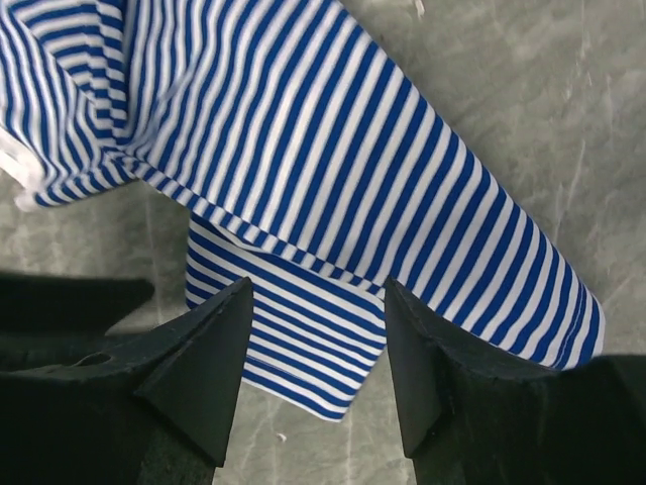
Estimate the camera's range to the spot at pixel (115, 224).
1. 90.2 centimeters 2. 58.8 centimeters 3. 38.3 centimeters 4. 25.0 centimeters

4.

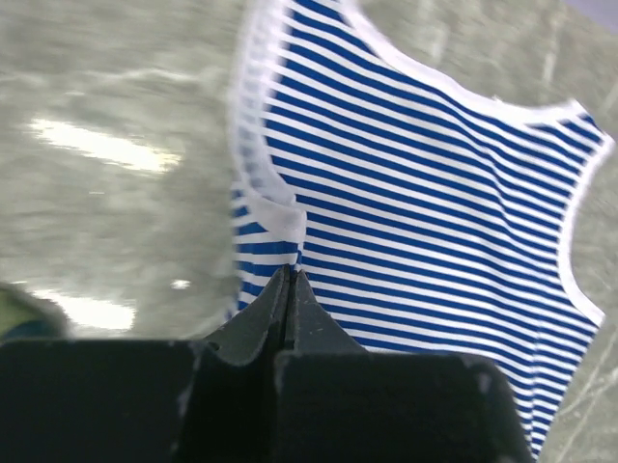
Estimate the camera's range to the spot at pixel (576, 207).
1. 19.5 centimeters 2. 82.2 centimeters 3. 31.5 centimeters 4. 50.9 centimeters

3.

